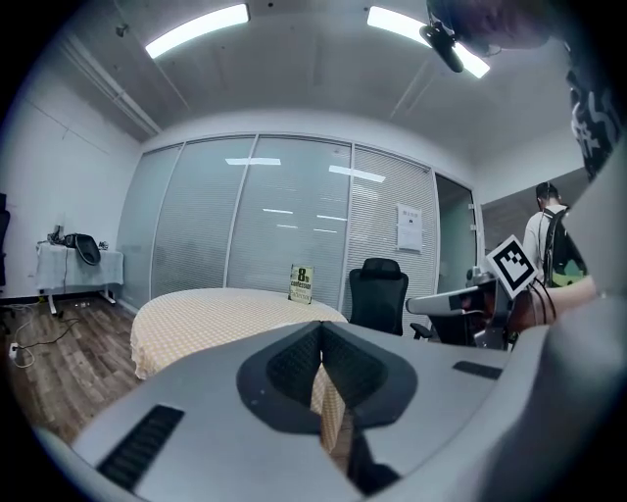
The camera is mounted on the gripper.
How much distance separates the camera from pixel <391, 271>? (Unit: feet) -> 3.8 ft
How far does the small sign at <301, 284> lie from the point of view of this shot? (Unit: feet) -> 3.2 ft
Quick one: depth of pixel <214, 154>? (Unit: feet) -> 4.4 ft
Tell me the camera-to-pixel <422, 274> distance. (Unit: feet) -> 4.6 ft
